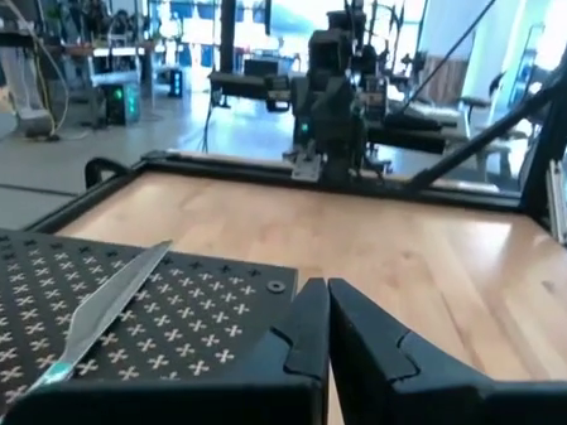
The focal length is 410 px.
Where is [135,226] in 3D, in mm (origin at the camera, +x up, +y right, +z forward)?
(-19, -205, 568)

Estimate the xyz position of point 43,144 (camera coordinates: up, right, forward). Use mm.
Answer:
(662, -2330, 3969)

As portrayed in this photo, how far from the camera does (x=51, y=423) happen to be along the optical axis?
0.119 ft

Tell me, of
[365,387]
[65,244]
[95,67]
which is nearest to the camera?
[365,387]

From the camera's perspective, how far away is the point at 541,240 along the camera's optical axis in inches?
25.26

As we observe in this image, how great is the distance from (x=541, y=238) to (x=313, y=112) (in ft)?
1.38

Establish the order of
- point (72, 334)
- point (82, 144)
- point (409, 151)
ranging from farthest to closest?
point (82, 144)
point (409, 151)
point (72, 334)

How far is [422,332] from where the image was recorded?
400 millimetres

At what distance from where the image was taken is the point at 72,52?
4.60 m

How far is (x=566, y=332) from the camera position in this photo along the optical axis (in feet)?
1.38

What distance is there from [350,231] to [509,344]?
27.0cm

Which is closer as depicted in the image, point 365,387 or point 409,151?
point 365,387

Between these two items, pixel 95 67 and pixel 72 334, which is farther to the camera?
pixel 95 67

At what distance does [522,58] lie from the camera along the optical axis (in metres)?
4.57

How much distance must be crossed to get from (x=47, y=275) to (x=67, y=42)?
542.3cm

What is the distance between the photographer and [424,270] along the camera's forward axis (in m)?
0.52

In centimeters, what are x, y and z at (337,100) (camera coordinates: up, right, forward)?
(15.7, 7.6, 57.3)

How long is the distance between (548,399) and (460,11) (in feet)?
18.82

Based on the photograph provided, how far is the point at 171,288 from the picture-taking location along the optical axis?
195 mm

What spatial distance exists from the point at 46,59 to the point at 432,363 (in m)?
5.44

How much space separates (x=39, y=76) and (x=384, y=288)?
5086 millimetres

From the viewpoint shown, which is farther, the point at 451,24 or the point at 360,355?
the point at 451,24

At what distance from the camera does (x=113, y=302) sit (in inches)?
7.02
